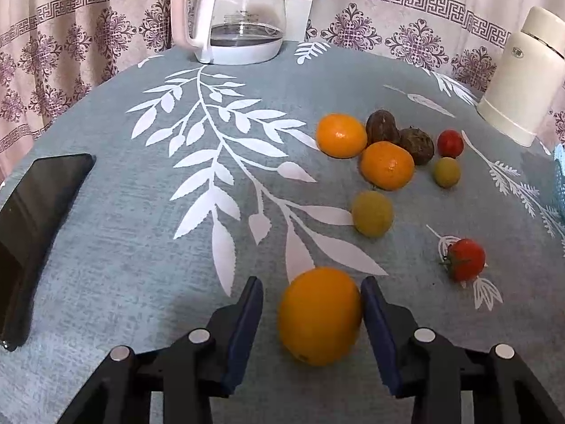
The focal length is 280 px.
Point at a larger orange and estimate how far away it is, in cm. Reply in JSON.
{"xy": [321, 306], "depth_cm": 10.1}
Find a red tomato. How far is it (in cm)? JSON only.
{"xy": [465, 258], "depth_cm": 14.6}
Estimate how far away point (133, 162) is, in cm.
18.1
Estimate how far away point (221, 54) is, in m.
0.338
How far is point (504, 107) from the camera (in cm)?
34.4
